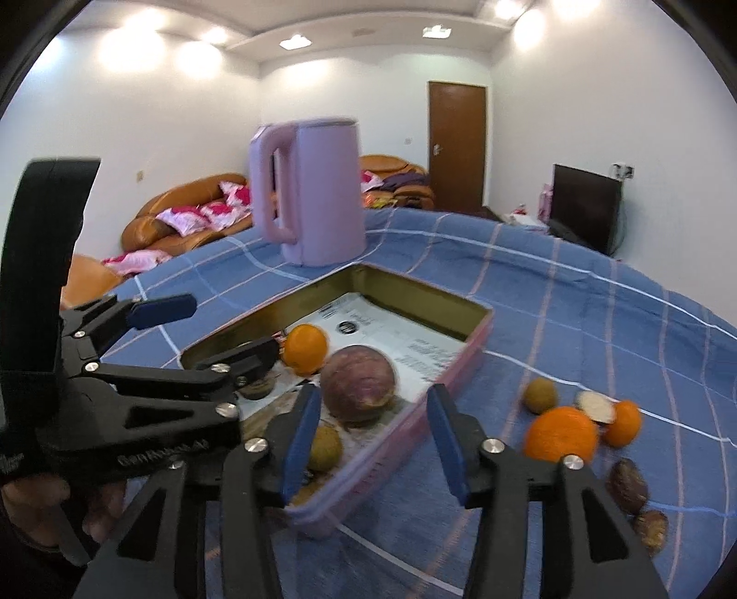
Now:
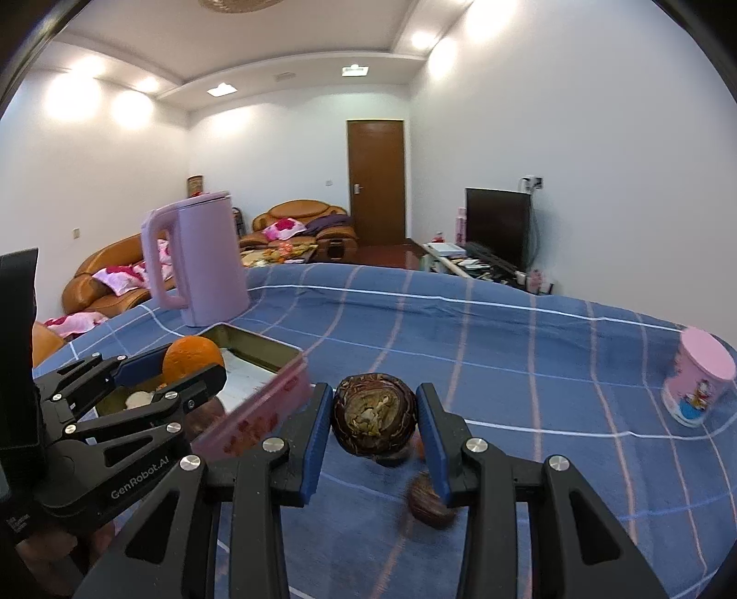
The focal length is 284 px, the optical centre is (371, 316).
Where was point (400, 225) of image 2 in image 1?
[478, 192]
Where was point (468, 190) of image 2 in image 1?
[556, 166]
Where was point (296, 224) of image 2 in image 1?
[373, 178]
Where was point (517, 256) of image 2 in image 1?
[603, 242]
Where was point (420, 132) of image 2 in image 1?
[503, 102]
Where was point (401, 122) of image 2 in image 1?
[483, 89]
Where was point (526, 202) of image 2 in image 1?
[616, 189]
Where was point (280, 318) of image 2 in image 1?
[412, 267]
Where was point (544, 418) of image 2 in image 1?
[679, 412]
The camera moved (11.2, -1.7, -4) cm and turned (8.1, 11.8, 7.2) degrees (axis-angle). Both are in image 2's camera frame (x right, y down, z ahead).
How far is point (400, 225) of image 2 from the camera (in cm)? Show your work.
Match in image 1: (478, 192)
Lens distortion: too large to triangulate
Depth ≈ 434.4 cm
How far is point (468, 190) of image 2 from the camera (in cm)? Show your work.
Match in image 1: (556, 166)
Lens distortion: too large to triangulate
Depth ≈ 186.3 cm
